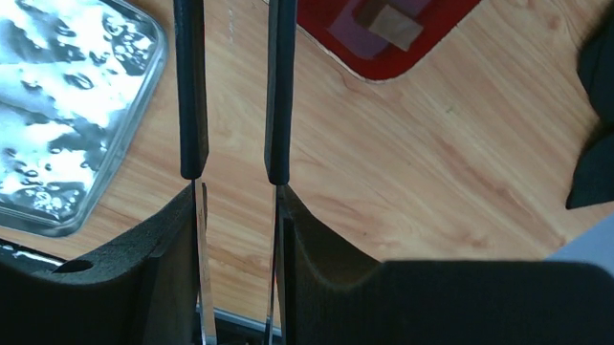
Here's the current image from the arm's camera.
To put the shiny silver tray at (10, 60) dead centre, is aiming the camera a bit more to the right the correct fix?
no
Would you be wrong to say the shiny silver tray at (10, 60) is in neither the centre nor the right of the picture?
no
